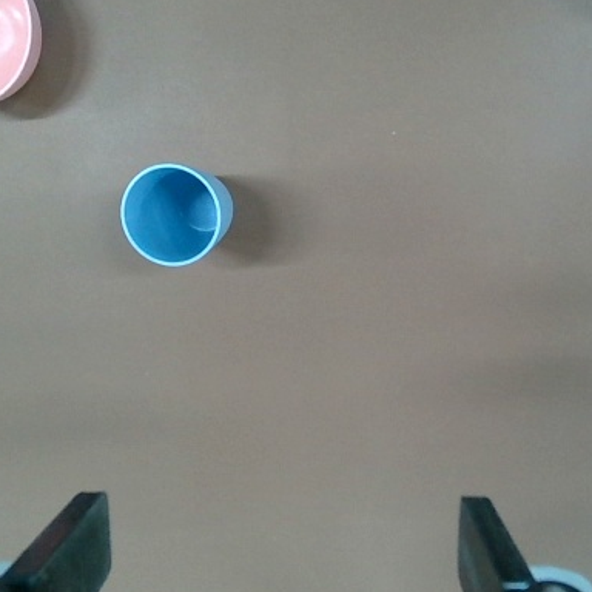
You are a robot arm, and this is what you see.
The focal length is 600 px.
Prompt: The blue cup at 176,207 — how far ahead of the fingertips along the approach axis, in metres?
Response: 0.402 meters.

Prompt: Would you say the blue cup at 176,207 is left or right of the gripper?
Response: Left.

Prompt: Does pointing the jaws straight at the blue cup at 176,207 require an upward or a downward shift in the gripper camera image?
Response: Up.

